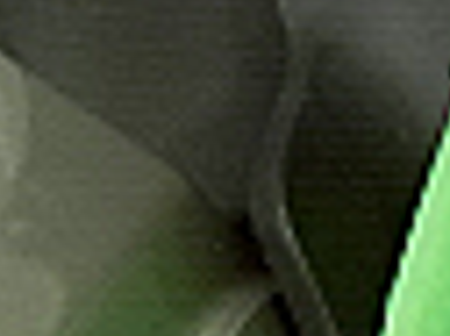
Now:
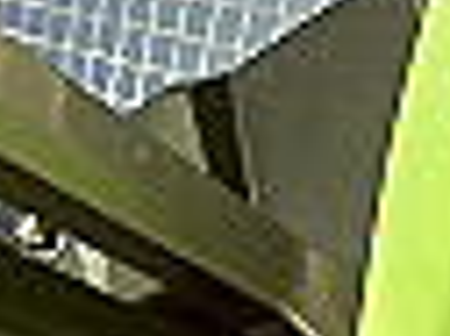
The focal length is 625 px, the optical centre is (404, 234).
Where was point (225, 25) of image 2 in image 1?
out of view
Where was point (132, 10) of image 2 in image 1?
out of view
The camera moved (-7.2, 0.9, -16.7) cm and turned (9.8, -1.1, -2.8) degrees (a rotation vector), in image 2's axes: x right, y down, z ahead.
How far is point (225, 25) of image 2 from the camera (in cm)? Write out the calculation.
Match in image 1: out of view, so can't triangulate
Depth ≈ 79.6 cm
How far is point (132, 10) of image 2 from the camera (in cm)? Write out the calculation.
Match in image 1: out of view, so can't triangulate
Depth ≈ 85.7 cm
